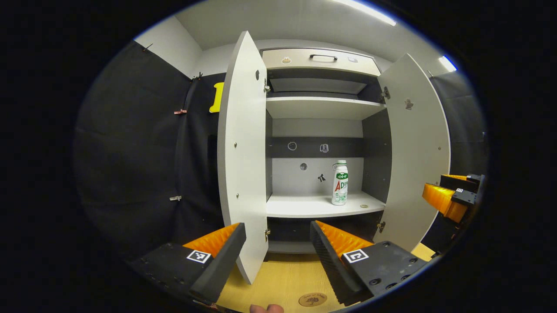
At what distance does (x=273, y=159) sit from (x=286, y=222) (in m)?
0.414

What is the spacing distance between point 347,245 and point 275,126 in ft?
2.420

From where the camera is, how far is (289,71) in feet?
1.541

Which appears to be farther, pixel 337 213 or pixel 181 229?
pixel 181 229

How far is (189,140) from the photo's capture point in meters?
0.853

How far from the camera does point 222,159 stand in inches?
7.57

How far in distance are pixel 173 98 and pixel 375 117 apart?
1314mm

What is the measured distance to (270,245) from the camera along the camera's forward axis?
483mm

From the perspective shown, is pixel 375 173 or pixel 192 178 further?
pixel 192 178

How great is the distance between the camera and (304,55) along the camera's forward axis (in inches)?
16.57

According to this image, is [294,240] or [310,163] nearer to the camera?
[294,240]

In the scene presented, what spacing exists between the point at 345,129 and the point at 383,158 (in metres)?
0.318

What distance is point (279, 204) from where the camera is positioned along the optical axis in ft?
1.851

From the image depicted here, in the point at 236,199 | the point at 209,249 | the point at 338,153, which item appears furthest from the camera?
the point at 338,153

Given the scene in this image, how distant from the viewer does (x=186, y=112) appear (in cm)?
84.5

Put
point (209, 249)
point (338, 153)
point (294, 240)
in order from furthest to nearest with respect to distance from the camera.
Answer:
1. point (338, 153)
2. point (294, 240)
3. point (209, 249)

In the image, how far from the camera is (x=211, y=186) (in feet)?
2.752

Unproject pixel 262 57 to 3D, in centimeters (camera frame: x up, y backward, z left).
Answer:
(49.4, -44.1, 6.5)

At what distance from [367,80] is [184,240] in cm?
165.9

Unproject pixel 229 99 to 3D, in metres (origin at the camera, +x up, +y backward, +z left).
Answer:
(0.108, -0.194, 0.077)

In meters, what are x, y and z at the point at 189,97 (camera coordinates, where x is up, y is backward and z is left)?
(0.569, -0.861, 0.715)

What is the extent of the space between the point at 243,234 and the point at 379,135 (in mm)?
669

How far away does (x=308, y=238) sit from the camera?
53.2 cm
